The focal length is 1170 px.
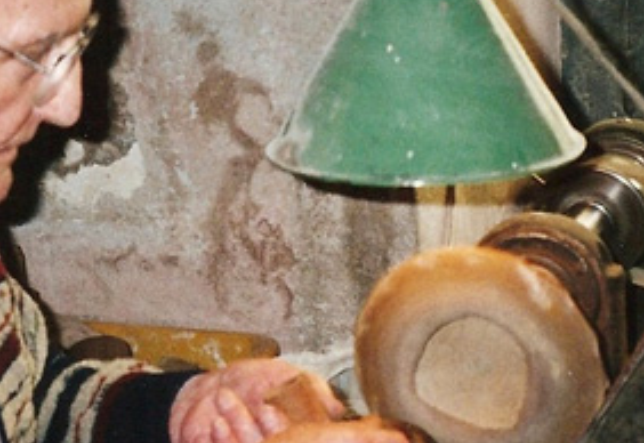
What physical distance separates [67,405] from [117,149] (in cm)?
94

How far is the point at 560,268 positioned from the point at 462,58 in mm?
747

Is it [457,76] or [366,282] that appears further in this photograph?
[366,282]

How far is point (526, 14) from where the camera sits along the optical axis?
2.66 m

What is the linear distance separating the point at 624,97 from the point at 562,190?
2.41ft

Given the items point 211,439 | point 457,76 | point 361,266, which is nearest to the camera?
point 457,76

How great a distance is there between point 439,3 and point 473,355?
2.60 feet

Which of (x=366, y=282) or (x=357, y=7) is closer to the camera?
(x=357, y=7)

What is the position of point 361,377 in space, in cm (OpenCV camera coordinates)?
(7, 26, 193)

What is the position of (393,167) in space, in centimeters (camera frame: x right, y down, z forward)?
(8, -6, 130)

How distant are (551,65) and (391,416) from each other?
122cm

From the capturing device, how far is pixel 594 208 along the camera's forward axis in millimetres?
2228

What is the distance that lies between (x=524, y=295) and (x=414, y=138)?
588 mm

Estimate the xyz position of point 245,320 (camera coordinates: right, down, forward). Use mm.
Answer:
(-179, 232, 2724)

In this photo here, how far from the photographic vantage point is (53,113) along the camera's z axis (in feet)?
5.08

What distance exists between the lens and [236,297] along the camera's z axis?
271 centimetres

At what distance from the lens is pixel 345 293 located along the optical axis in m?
2.60

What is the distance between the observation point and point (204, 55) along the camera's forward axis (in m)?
2.56

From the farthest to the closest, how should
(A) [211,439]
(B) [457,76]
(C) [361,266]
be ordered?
(C) [361,266]
(A) [211,439]
(B) [457,76]

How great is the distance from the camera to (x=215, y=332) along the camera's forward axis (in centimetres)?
272

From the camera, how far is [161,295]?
279 centimetres

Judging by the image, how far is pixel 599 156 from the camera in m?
2.37
